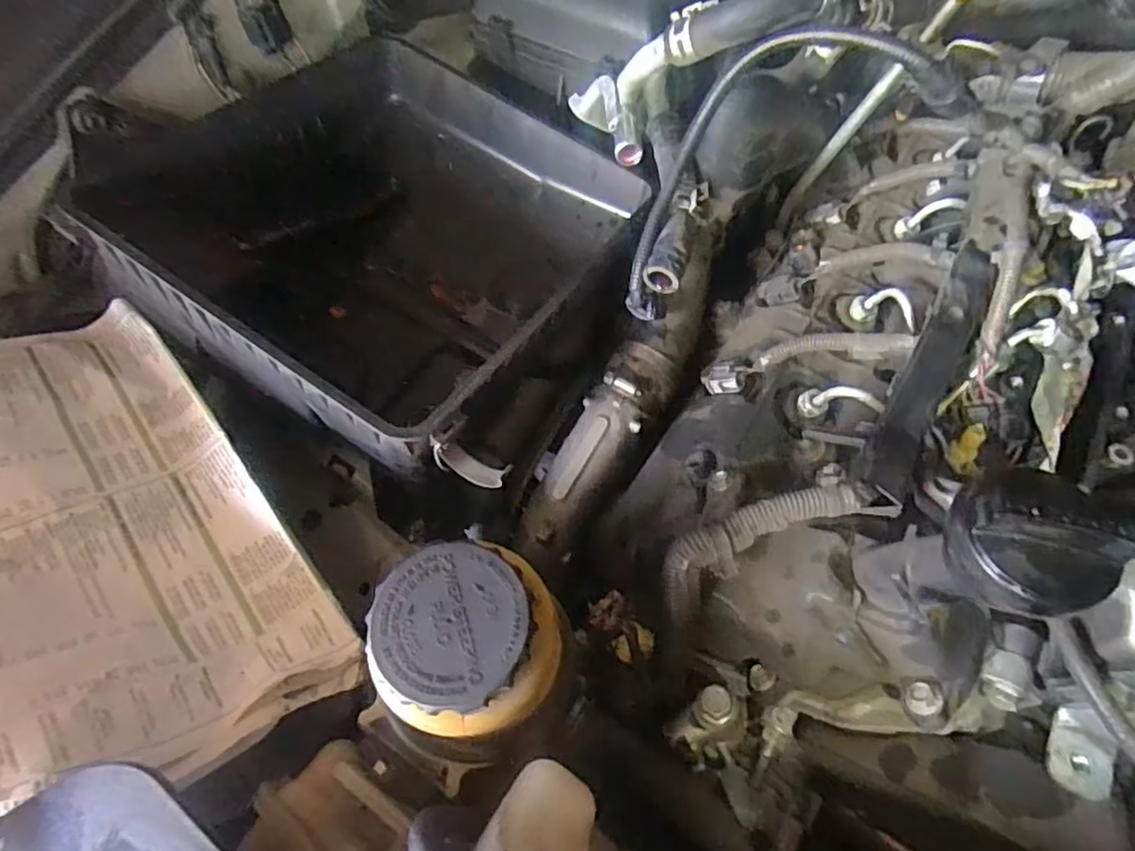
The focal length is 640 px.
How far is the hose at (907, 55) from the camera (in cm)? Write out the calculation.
Edge pixels: (625, 302), (956, 77)
Actual size: about 24.5 cm
Apparent size = sqrt((956 - 625)^2 + (302 - 77)^2) = 400 px
Distance from the camera = focal length * actual size / apparent size = 640 * 24.5 / 400 = 39.2 cm
